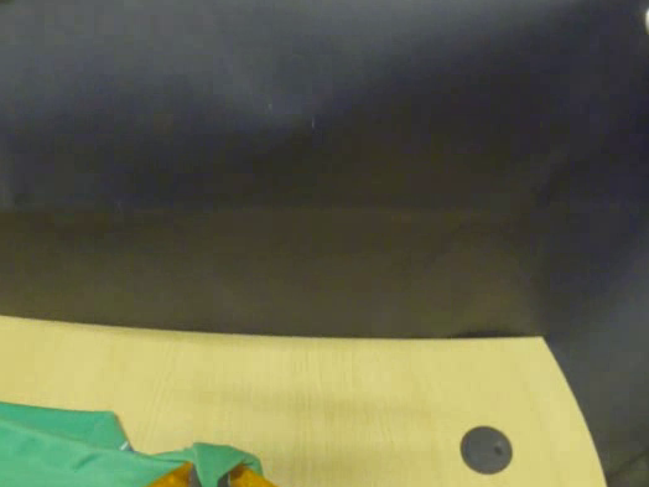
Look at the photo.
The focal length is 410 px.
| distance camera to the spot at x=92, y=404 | 25.9 centimetres |
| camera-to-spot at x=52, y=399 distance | 25.1 centimetres |
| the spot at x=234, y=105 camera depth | 20.2 centimetres |
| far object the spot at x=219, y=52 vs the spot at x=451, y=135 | the spot at x=451, y=135 |
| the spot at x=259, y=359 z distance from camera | 34.2 centimetres |
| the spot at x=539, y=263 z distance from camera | 31.3 centimetres |
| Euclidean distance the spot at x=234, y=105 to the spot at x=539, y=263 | 28.1 centimetres |
